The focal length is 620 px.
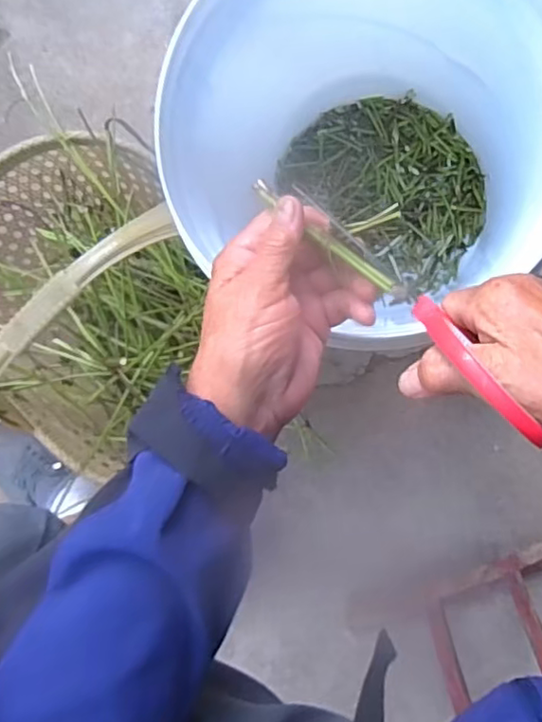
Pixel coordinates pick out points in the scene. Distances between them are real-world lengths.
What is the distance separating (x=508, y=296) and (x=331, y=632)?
0.645m

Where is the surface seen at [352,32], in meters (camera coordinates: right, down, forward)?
(0.080, -0.324, 0.571)

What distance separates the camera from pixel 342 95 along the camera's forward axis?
71.4cm

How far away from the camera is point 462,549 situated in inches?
30.39

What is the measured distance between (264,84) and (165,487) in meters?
0.426

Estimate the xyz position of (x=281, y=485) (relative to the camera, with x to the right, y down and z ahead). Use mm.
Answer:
(21, 151, 827)

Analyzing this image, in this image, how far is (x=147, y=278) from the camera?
2.256ft

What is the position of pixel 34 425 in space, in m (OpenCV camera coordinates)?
(-0.248, 0.062, 0.735)

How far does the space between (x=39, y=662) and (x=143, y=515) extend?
7.7cm

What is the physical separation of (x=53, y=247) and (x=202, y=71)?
0.356m

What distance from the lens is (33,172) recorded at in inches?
29.74

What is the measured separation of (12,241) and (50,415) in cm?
22.3

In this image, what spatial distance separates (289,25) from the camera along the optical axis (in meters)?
0.528

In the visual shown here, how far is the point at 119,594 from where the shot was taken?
0.323m

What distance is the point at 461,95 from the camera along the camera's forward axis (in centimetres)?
62.4

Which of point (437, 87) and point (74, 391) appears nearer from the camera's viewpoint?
point (437, 87)

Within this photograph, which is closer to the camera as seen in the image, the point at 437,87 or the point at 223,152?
the point at 223,152

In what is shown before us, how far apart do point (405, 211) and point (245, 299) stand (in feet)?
1.531

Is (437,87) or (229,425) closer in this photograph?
(229,425)

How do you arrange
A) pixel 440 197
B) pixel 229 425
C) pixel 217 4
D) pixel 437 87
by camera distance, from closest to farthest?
pixel 229 425 < pixel 217 4 < pixel 437 87 < pixel 440 197

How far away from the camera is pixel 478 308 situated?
31.5 cm

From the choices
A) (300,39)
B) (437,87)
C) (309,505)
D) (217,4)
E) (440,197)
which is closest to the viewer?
(217,4)

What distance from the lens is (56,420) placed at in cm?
75.2
